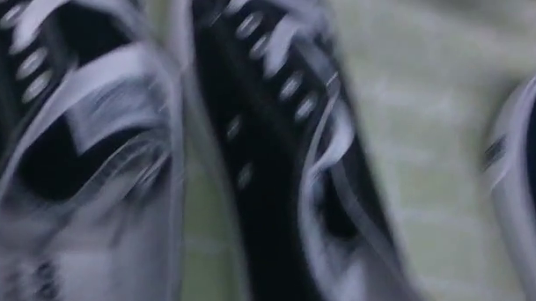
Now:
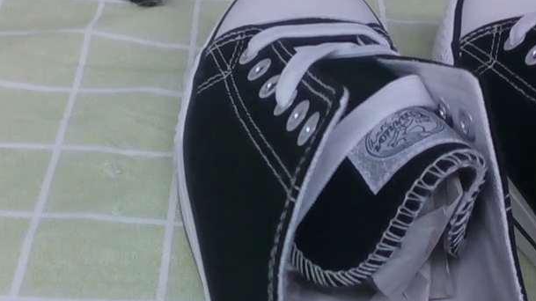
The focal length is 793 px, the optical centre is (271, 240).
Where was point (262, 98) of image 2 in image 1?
[2, 28]
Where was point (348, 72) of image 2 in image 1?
[85, 23]
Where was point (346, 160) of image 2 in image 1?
[67, 113]
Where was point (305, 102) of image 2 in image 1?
[42, 50]
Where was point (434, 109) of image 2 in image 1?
[144, 83]
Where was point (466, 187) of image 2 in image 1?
[153, 161]
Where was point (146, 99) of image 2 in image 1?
out of view
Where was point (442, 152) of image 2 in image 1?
[136, 133]
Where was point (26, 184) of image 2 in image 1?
out of view
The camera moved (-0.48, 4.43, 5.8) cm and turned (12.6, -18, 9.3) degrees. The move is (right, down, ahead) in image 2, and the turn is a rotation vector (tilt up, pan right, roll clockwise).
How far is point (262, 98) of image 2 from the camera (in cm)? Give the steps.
In image 1: (2, 28)
Lens distortion: small
Without the rotation = (2, 28) rotated by (-12.6, 18, -9.3) degrees = (250, 237)
Disparity in y = 237 - 98 = 139 px
Pixels from centre = 237 - 240 = -3 px
Depth = (focal length * move down - pixels from centre * move ahead) / disparity = (793 * 4.43 - (-3) * 5.8) / 139 = (3512.99 - (-17.4)) / 139 = 3530.39 / 139 = 25.4 cm
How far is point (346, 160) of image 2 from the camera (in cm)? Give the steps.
In image 1: (67, 113)
Lens distortion: small
Without the rotation = (67, 113) rotated by (-12.6, 18, -9.3) degrees = (318, 304)
Disparity in y = 304 - 160 = 144 px
Pixels from centre = 304 - 240 = 64 px
Depth = (focal length * move down - pixels from centre * move ahead) / disparity = (793 * 4.43 - 64 * 5.8) / 144 = (3512.99 - 371.2) / 144 = 3141.79 / 144 = 21.8 cm
